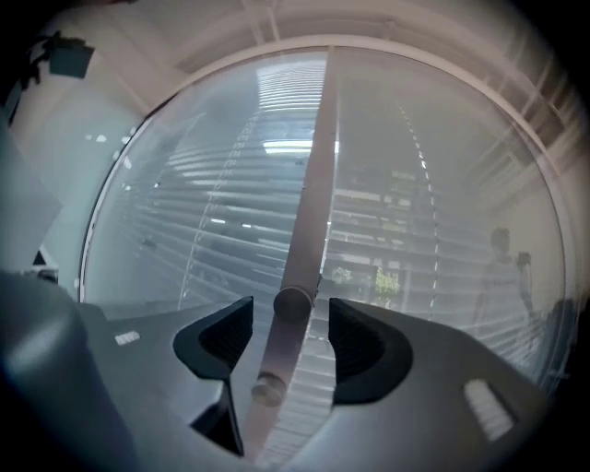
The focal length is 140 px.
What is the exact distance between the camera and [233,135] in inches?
9.82

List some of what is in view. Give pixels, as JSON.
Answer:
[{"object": "post", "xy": [309, 204]}, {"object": "small round knob", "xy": [293, 303]}]

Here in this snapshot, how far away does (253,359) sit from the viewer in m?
0.133

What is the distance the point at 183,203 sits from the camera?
0.732 ft
